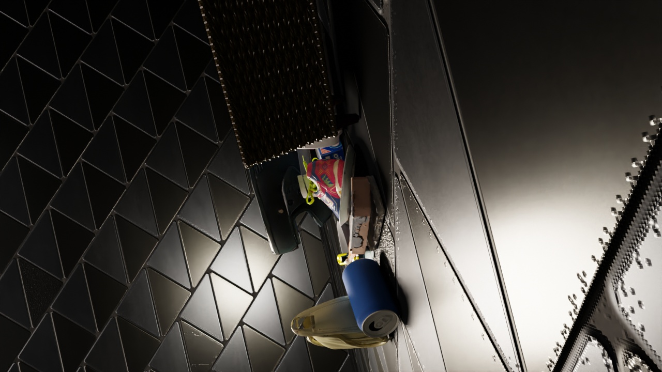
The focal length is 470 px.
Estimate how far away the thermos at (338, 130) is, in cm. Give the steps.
Opposite edges: (332, 81), (299, 149)
True size across the line of sight ≈ 15.4 cm
Apparent size = √((332 − 299)² + (149 − 81)²) = 76 px
Distance from the camera = focal length × true size ÷ apparent size = 470 × 15.4 ÷ 76 = 95.2 cm
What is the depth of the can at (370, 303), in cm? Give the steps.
Opposite edges: (357, 259), (383, 336)
True size across the line of sight ≈ 15.6 cm
Apparent size = √((383 − 357)² + (336 − 259)²) = 81 px
Distance from the camera = focal length × true size ÷ apparent size = 470 × 15.6 ÷ 81 = 90.5 cm
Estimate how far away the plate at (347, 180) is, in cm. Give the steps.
Opposite edges: (350, 144), (342, 225)
True size across the line of sight ≈ 15.5 cm
Apparent size = √((350 − 342)² + (225 − 144)²) = 81 px
Distance from the camera = focal length × true size ÷ apparent size = 470 × 15.5 ÷ 81 = 89.9 cm
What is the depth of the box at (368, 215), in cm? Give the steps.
Opposite edges: (366, 176), (363, 254)
True size across the line of sight ≈ 14.2 cm
Apparent size = √((366 − 363)² + (254 − 176)²) = 78 px
Distance from the camera = focal length × true size ÷ apparent size = 470 × 14.2 ÷ 78 = 85.6 cm
